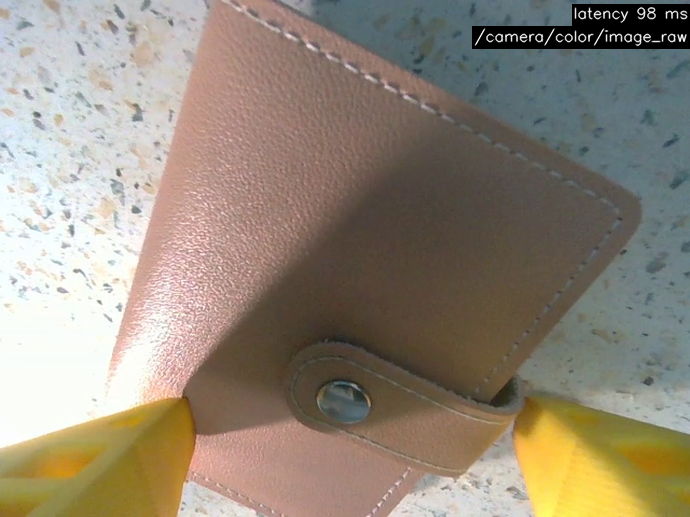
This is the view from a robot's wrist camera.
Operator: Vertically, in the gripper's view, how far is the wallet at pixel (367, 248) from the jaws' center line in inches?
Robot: up by 1.7 in
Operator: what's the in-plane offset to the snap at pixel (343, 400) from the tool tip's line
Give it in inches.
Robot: left by 0.1 in, up by 0.6 in
